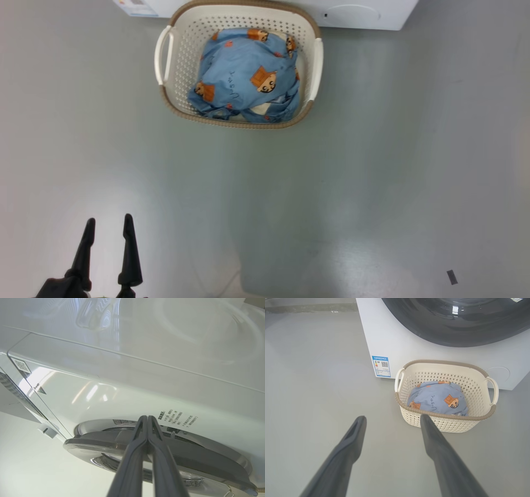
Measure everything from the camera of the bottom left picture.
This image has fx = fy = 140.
From where the picture was taken, the point at (261,393) is about 148 mm away.
A string stretched from the point at (205,332) to the point at (186,329) would measure 34 mm.
The point at (149,327) and the point at (203,315) differ in depth, and the closer of them is the point at (149,327).
The distance between the lens and the point at (205,332) is 209 mm.
Relative to the camera, the point at (157,393) sits at a depth of 137 mm.
The estimated depth of the point at (172,336) from the camera is 195 mm.
The point at (186,329) has a depth from the camera of 207 mm.
